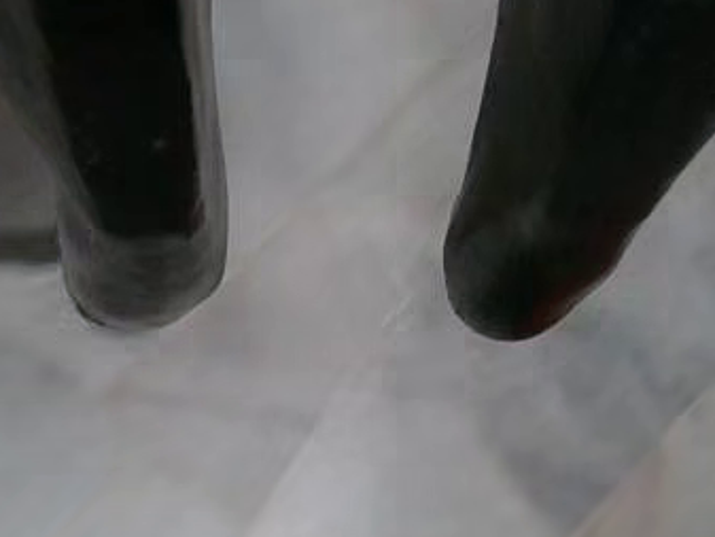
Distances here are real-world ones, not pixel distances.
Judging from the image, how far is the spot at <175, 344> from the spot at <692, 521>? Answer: 400 mm
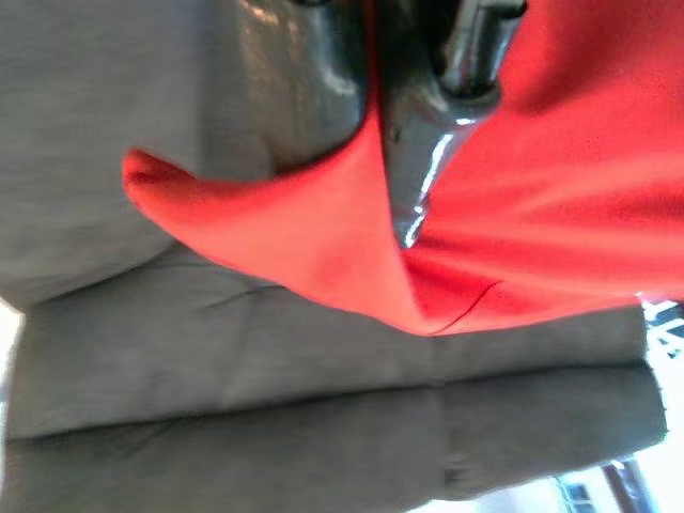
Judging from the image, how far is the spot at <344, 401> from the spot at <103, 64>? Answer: 658 mm
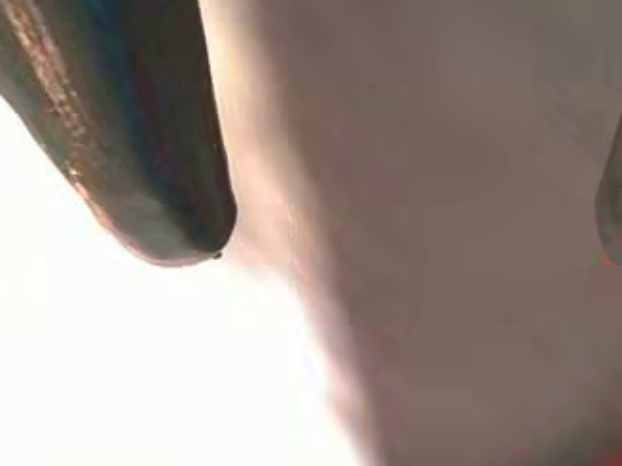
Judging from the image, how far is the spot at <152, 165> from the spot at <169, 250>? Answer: 17 mm
